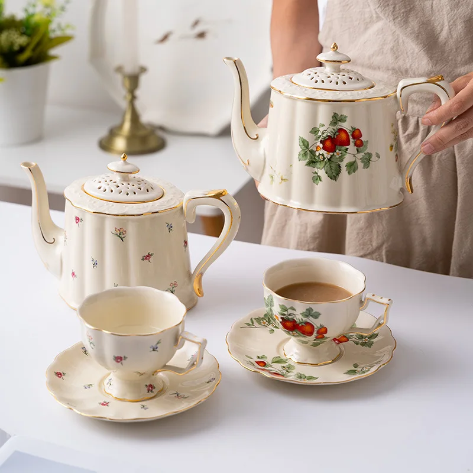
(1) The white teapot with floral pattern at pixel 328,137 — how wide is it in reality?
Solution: 18.4 cm
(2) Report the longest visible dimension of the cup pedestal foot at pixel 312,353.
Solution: 5.2 cm
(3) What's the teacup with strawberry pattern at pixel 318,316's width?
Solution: 11.0 cm
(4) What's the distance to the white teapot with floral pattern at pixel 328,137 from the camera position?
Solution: 97.1 cm
